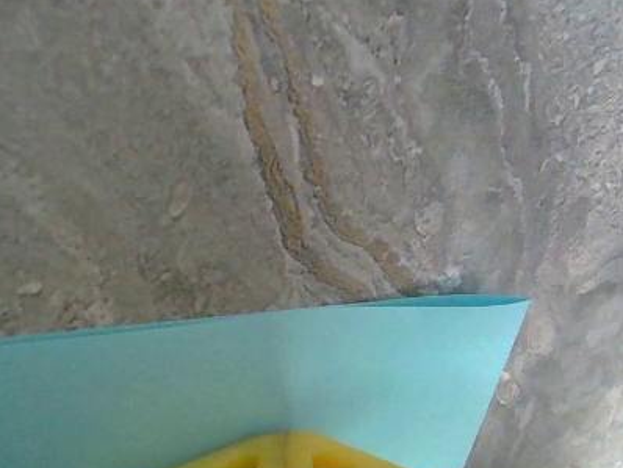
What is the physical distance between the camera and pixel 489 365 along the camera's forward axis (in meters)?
0.12

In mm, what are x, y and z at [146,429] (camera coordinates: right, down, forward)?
(-20, 24, 73)

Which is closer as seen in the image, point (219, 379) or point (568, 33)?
point (219, 379)

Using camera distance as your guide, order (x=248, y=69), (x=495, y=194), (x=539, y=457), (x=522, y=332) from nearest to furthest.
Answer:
(x=248, y=69), (x=495, y=194), (x=522, y=332), (x=539, y=457)

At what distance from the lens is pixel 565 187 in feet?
0.41

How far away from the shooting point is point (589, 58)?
0.11m

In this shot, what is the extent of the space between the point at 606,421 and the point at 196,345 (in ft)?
0.57

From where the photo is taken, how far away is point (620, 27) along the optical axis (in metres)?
0.12

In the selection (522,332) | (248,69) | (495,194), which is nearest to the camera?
(248,69)

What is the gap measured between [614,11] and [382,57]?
0.06 metres

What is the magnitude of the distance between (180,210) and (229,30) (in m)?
0.02

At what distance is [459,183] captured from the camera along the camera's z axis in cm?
10.0

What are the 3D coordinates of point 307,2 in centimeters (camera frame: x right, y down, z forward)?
(-0.1, -2.6, 6.8)

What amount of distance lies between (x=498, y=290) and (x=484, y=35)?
0.05 m

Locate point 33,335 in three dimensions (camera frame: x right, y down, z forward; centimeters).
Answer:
(-2.8, 1.0, 6.0)

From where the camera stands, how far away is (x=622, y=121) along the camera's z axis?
132 millimetres

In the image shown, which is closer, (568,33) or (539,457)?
(568,33)

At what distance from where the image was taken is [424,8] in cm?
8.1

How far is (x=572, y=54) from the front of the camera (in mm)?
109

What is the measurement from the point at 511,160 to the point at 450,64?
2.7 centimetres

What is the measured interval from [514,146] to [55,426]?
83 millimetres

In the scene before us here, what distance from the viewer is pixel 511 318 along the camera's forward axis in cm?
12.3

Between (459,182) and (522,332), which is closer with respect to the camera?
(459,182)
